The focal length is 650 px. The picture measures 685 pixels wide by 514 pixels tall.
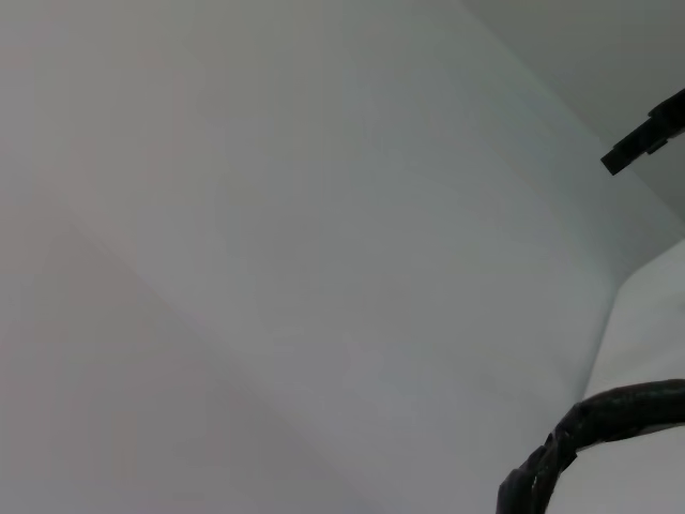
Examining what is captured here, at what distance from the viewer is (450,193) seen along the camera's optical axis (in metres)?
0.647

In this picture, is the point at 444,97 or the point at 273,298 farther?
the point at 444,97

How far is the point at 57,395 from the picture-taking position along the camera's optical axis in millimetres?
363

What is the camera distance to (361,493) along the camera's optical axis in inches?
17.21

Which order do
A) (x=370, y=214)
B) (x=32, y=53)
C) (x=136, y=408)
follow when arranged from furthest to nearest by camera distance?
1. (x=370, y=214)
2. (x=32, y=53)
3. (x=136, y=408)

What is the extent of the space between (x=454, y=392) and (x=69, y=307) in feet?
0.981

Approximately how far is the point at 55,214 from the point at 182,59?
0.187 meters

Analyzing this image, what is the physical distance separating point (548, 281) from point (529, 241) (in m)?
0.046

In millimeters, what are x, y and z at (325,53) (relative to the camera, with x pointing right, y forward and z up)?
(-9, 641, 203)

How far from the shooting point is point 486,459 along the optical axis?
0.512 meters

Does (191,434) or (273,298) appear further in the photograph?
(273,298)

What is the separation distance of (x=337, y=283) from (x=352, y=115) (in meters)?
0.190

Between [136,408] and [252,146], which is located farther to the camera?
[252,146]

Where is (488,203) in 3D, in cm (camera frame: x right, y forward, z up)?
(15.8, 67.5, 5.8)

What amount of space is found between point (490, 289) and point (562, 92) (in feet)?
1.225

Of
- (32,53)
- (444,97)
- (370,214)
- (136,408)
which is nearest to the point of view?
(136,408)

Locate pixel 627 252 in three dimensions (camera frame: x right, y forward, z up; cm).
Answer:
(34.8, 78.5, 0.9)

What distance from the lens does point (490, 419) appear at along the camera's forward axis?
535 mm

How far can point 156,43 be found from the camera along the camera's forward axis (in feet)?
1.726

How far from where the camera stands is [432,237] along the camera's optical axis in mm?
602

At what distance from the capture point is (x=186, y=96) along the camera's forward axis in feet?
1.697

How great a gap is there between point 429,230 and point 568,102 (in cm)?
37.6

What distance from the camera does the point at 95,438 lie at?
0.363 m
